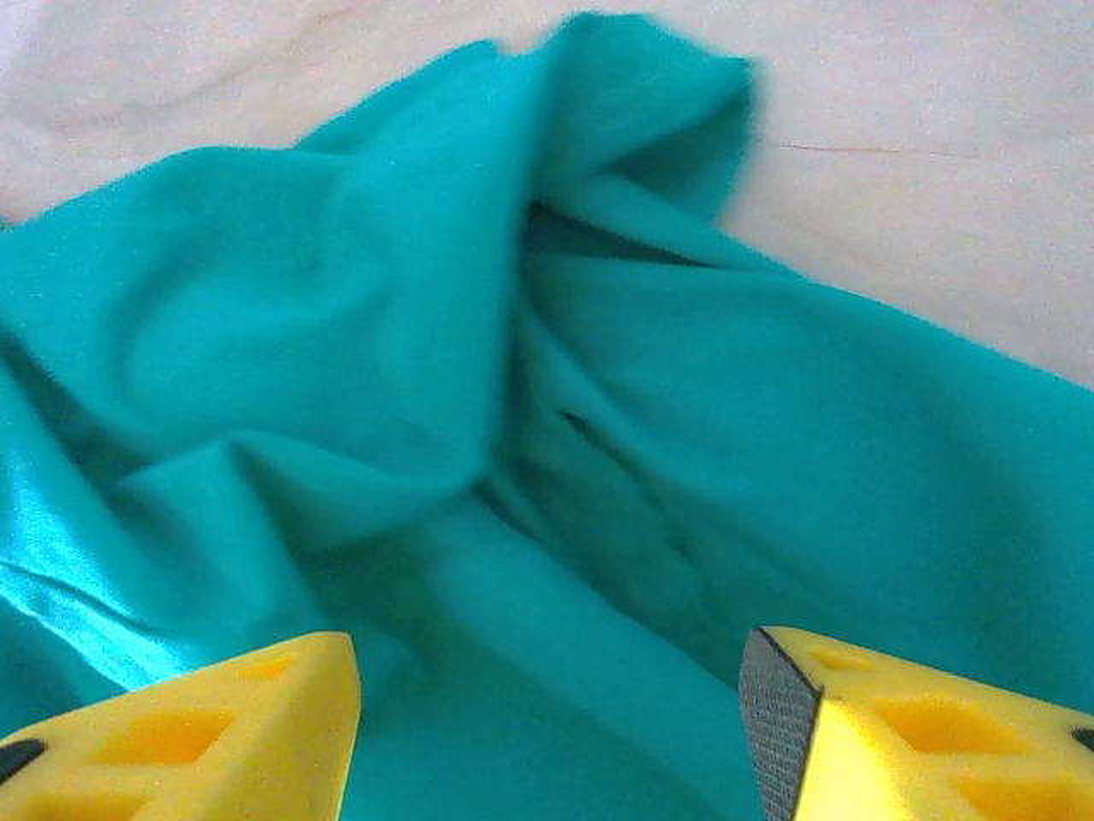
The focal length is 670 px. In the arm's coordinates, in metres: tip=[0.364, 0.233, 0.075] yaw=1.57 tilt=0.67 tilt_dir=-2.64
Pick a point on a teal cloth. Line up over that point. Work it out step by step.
Teal cloth: at (435, 380)
Going straight down, the gripper lands at: (620, 617)
Gap right in the picture: about -0.033 m
Gap up in the picture: about 0.046 m
Picture right, in the arm's axes = (cos(yaw), sin(yaw)) = (cos(1.57), sin(1.57)) = (0.001, 1.000)
Picture up, in the arm's axes = (-sin(yaw), cos(yaw)) = (-1.000, 0.001)
Move = gap right * picture right + gap up * picture up = -0.033 * (0.001, 1.000) + 0.046 * (-1.000, 0.001) = (-0.046, -0.033) m
New position = tip + move = (0.364, 0.233) + (-0.046, -0.033) = (0.318, 0.200) m
Length of the move = sqrt((-0.046)^2 + (-0.033)^2) = 0.057 m
Lined up to begin with (within 0.02 m)? 0.057 >= 0.02, so no
